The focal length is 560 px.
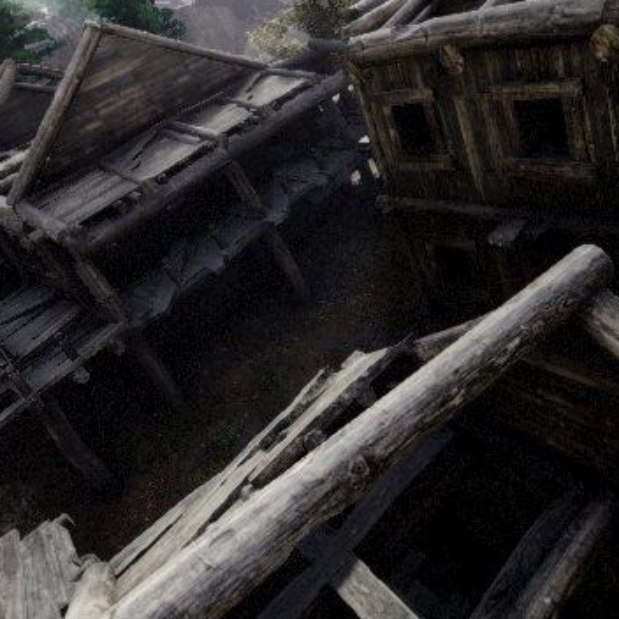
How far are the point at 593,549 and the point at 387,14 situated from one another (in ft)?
31.4

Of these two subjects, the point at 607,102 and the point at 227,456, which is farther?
the point at 227,456

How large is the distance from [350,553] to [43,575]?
4.84m

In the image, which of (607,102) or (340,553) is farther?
(340,553)

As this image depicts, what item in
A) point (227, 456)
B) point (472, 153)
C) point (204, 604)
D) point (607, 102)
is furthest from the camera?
point (227, 456)

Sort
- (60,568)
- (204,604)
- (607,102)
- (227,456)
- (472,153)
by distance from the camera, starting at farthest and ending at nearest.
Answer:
(227,456) > (60,568) > (472,153) > (607,102) > (204,604)

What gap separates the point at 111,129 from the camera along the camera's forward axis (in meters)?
16.0

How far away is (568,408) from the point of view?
5995mm

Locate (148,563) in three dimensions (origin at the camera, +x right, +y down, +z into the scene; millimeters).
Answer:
(-1797, 2879, 7417)

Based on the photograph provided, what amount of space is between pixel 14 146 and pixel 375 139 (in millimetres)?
23027

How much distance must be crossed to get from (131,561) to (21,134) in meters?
24.7

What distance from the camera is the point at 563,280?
479 cm

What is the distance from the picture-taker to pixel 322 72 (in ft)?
65.9

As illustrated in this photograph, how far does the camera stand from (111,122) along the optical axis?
52.3ft

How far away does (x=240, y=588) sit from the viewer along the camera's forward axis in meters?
3.75

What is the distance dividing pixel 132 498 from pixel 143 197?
7253mm

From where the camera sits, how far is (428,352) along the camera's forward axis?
735 centimetres

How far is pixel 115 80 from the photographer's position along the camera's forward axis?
1569 centimetres

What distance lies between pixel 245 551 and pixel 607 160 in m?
5.99

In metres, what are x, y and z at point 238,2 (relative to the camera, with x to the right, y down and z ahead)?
(-8.86, -38.47, 67.35)

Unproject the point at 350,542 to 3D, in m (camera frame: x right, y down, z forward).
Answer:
(0.55, 2.68, 7.10)

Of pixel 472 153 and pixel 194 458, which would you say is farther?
pixel 194 458

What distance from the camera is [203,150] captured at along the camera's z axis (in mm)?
15376
